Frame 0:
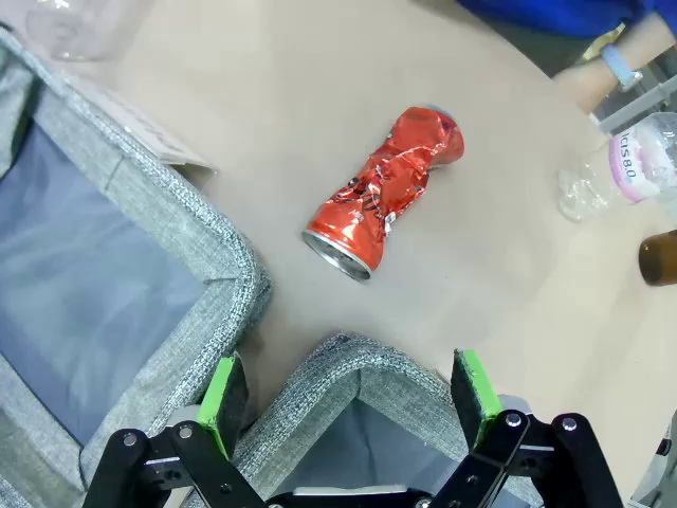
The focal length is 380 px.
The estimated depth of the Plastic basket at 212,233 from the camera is 0.166 meters.
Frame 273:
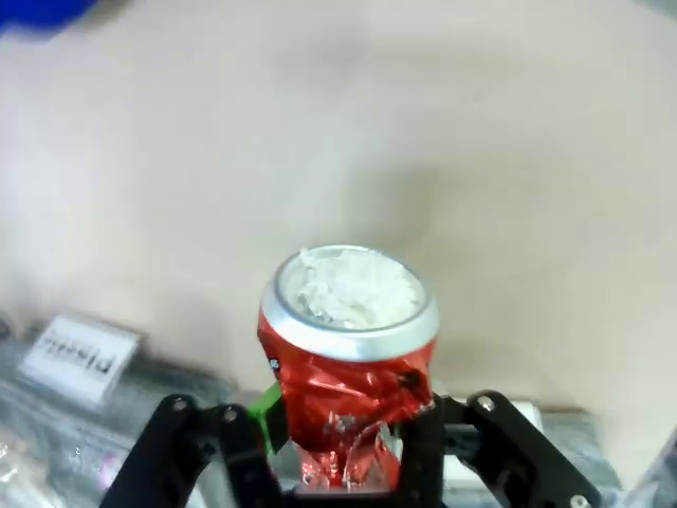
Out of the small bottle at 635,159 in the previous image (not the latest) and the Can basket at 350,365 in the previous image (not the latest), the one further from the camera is the small bottle.
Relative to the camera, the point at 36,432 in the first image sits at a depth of 0.197 meters.
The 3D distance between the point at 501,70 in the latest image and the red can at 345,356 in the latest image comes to 0.194 meters.
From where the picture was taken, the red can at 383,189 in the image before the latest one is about 0.231 meters away.
